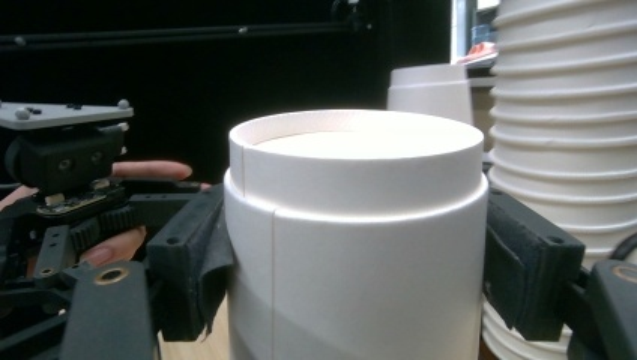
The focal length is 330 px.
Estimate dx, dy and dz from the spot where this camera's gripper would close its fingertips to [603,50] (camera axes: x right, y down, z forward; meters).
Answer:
(0.126, -0.068, 0.041)

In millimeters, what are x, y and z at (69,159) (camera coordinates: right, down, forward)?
(-139, -11, 181)

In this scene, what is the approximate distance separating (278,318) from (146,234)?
198 mm

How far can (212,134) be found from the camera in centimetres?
119.5

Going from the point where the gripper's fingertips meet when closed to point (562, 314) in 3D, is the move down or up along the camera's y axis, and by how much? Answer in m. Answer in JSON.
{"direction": "down", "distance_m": 0.022}

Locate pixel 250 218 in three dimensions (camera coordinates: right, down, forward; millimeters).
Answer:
(-14, 8, 66)

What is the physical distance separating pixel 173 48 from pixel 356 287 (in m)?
1.204

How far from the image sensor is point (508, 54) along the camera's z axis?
19.0 centimetres

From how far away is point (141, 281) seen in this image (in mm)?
61

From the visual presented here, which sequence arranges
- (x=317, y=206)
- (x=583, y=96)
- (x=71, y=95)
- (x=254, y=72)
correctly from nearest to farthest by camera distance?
(x=317, y=206), (x=583, y=96), (x=71, y=95), (x=254, y=72)

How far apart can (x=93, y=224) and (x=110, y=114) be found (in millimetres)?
66

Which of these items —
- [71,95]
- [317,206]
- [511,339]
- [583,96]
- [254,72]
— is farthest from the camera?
[254,72]

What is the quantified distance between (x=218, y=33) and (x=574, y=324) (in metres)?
1.262

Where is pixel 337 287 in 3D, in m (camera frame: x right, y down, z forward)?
(0.004, 0.020, 0.062)

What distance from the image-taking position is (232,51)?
3.874 ft

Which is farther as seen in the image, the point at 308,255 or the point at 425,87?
the point at 425,87

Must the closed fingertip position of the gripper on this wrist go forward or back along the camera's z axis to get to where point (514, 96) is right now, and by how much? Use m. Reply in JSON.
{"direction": "forward", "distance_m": 0.075}

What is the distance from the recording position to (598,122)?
0.161 metres

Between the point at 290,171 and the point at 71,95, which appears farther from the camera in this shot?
the point at 71,95

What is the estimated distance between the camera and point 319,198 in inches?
2.36

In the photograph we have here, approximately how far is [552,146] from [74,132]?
26.7 cm

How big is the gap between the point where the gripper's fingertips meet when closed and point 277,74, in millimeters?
1276

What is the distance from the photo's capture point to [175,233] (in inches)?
2.74

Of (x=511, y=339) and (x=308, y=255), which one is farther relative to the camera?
(x=511, y=339)

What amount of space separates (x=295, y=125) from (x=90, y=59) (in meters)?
1.128

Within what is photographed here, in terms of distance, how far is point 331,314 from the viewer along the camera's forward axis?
0.063 meters

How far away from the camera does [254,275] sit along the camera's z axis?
68 mm
